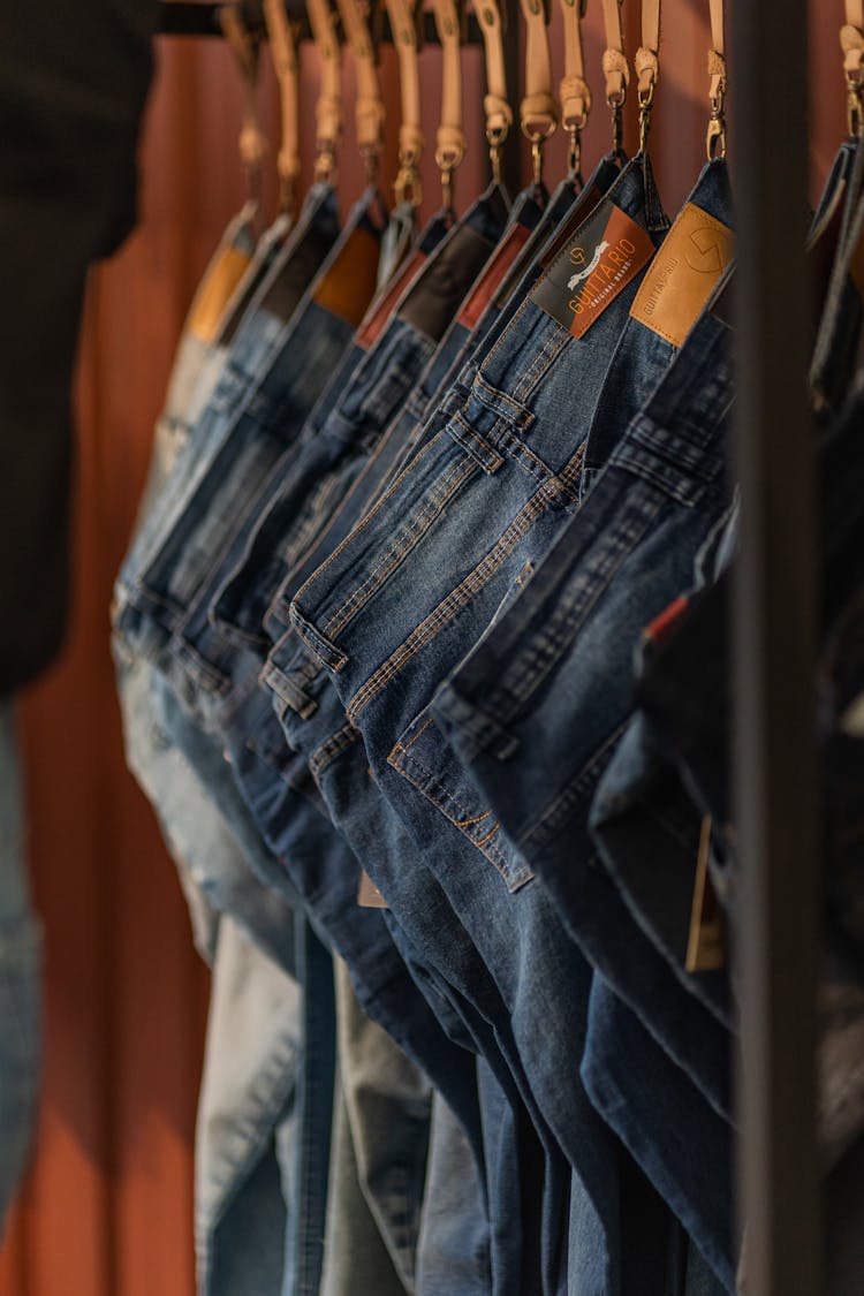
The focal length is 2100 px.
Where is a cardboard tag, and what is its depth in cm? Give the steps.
Position in the image: (705, 915)
Edge pixels: (705, 817), (706, 971)
Apparent size = √((706 − 705)² + (971 − 817)²) = 154 px
Physical size ≈ 7.5 cm
Distance from the camera = focal length × physical size / apparent size = 2100 × 7.5 / 154 = 102.3 cm
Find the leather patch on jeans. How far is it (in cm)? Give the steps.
Position in the image: (683, 275)
Edge pixels: (656, 332), (711, 217)
Apparent size = √((711 − 656)² + (332 − 217)²) = 127 px
Physical size ≈ 7.4 cm
Distance from the camera = focal length × physical size / apparent size = 2100 × 7.4 / 127 = 122.4 cm
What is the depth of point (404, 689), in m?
1.258
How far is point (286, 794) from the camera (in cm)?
144.2
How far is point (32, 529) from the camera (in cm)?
146.9
